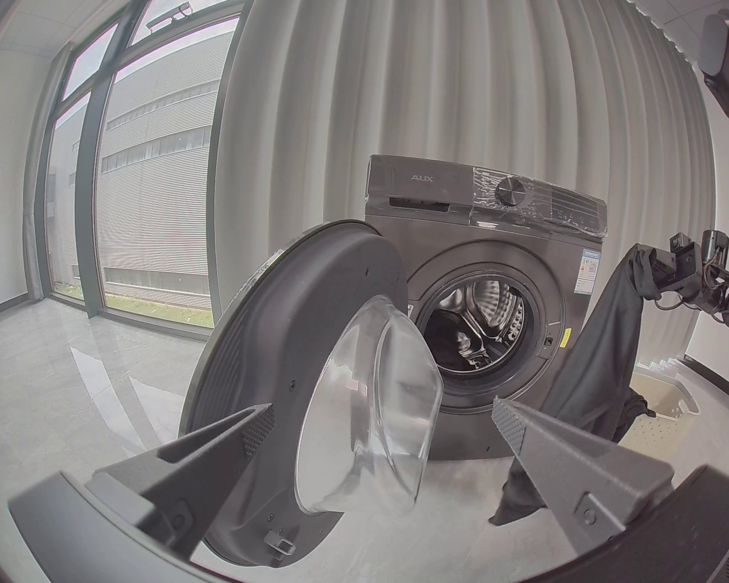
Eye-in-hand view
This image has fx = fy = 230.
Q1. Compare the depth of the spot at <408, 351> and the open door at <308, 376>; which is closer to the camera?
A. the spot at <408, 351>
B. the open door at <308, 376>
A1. B.

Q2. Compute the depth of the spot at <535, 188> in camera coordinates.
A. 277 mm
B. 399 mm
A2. B.

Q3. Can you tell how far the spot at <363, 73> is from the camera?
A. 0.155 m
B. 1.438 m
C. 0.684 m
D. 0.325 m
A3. C.

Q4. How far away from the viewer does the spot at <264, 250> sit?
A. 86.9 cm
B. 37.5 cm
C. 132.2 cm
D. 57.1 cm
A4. A.

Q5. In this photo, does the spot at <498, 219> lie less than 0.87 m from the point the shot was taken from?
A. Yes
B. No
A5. A.

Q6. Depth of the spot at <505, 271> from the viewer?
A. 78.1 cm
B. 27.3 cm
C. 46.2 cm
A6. C.

